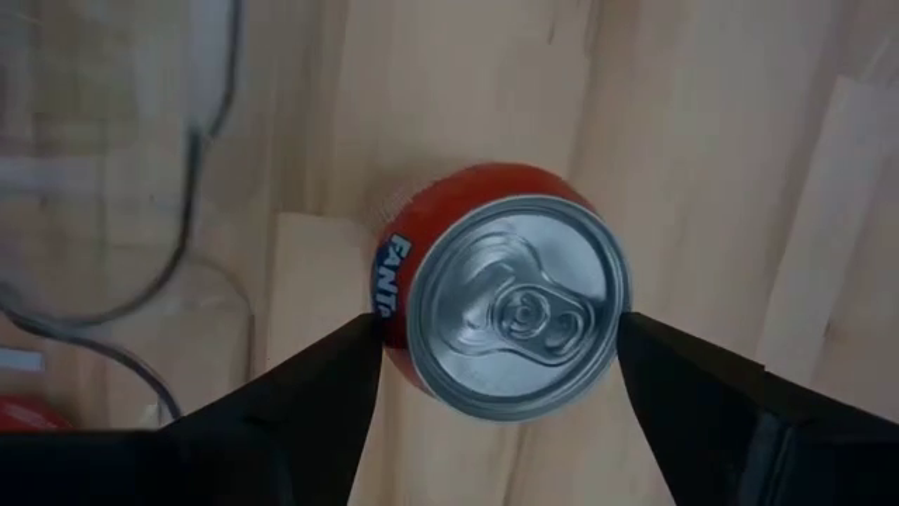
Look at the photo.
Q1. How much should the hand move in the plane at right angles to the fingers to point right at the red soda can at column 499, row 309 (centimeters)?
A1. 0.0cm right / 0.9cm up

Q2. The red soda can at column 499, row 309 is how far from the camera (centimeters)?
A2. About 10.2cm

